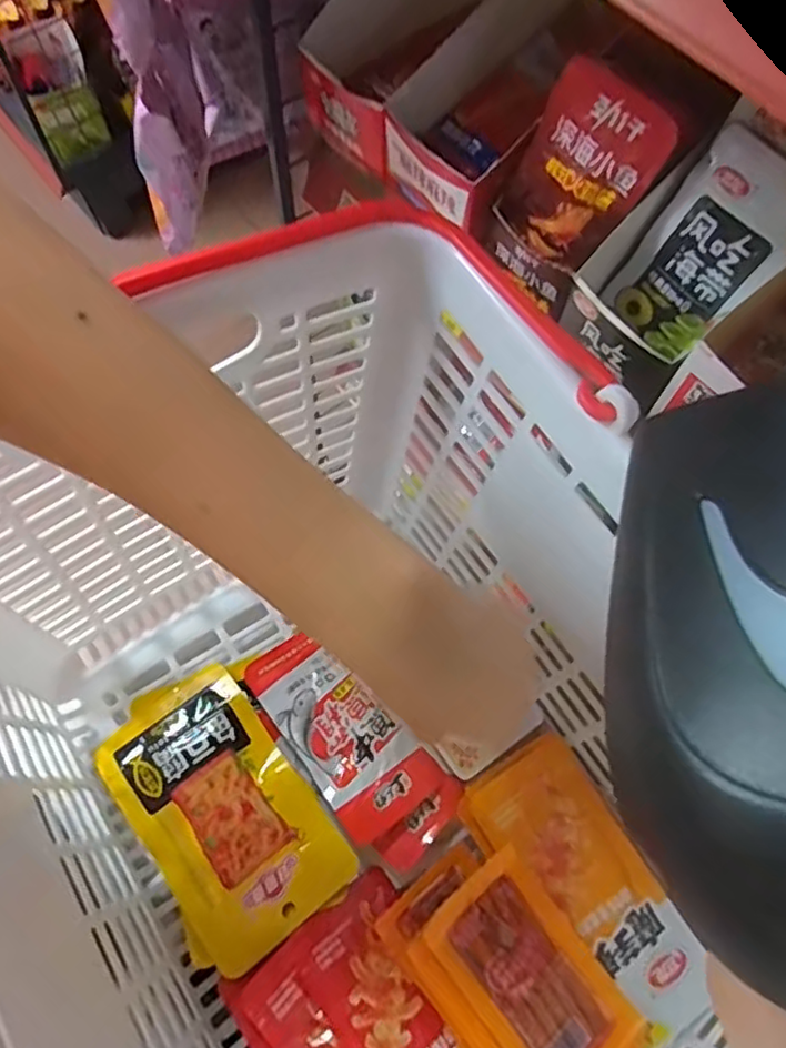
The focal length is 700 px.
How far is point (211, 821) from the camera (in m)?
0.39
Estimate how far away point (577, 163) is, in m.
0.38
